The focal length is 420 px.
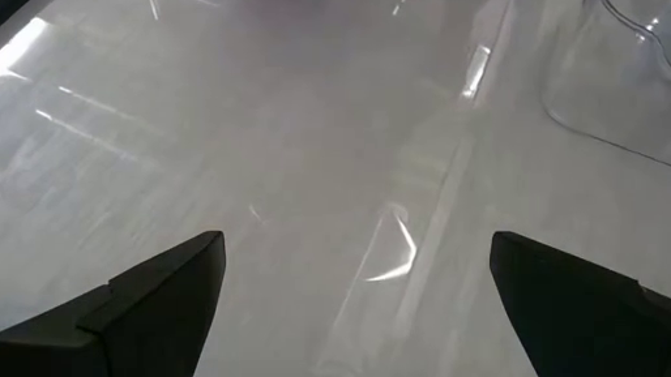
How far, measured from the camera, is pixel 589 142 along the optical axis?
336 millimetres

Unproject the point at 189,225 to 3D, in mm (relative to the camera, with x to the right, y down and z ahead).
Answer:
(-101, 25, 291)

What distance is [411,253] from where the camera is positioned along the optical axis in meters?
0.288

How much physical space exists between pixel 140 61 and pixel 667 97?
44.9 centimetres

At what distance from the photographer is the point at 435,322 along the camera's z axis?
0.269 meters

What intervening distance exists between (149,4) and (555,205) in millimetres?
388

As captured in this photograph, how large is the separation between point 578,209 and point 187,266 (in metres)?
0.305

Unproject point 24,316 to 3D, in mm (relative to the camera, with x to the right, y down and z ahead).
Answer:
(-195, 80, 259)

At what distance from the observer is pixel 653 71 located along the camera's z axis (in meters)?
0.372

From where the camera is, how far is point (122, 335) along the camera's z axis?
63 millimetres

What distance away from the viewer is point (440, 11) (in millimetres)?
396

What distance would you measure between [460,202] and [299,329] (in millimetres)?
143

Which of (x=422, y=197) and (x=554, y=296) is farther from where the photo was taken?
(x=422, y=197)

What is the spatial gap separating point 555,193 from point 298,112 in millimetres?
203

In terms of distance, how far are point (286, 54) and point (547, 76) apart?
0.743ft

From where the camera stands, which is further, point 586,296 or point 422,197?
point 422,197

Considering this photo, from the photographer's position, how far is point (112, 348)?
60mm

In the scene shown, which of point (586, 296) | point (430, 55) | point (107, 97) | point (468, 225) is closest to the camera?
point (586, 296)

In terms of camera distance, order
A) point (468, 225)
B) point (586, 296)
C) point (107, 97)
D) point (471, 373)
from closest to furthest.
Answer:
point (586, 296)
point (471, 373)
point (468, 225)
point (107, 97)

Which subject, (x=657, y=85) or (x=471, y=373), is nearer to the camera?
(x=471, y=373)

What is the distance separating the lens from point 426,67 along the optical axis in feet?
1.192

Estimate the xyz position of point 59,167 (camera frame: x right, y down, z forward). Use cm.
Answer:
(-20.5, -1.6, 30.6)

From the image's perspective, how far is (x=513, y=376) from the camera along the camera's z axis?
0.843ft
